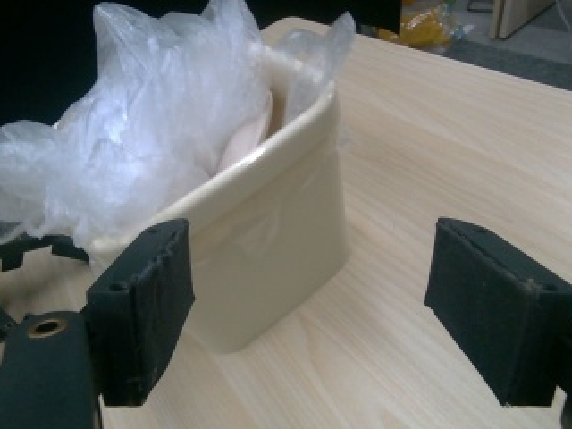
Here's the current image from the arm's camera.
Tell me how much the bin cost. Can't tell from the photo.
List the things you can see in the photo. A cream-coloured bin with clear crumpled plastic in it, a light wooden table, black gripper jaws, and something yellow in the background.
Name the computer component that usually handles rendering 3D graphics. The graphics processor (GPU).
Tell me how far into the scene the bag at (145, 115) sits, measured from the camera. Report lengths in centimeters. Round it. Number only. 23
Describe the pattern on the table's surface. The table has a pale wood-grain pattern with fine streaks.
